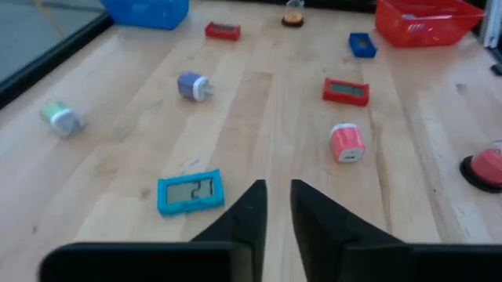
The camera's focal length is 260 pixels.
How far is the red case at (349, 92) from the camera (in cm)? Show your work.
Real size ≈ 6.2 cm
Edges: (324, 89), (369, 96)
Size in pixels = √((369 - 324)² + (96 - 89)²) = 46 px
Distance = focal length × real size / size in pixels = 260 × 6.2 / 46 = 35.0 cm
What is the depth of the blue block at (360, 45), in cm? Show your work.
Real size ≈ 3.9 cm
Edges: (350, 45), (373, 45)
Size in pixels = 373 - 350 = 23 px
Distance = focal length × real size / size in pixels = 260 × 3.9 / 23 = 44.1 cm
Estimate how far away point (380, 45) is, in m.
0.468
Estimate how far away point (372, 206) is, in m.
0.252
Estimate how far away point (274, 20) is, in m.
0.533
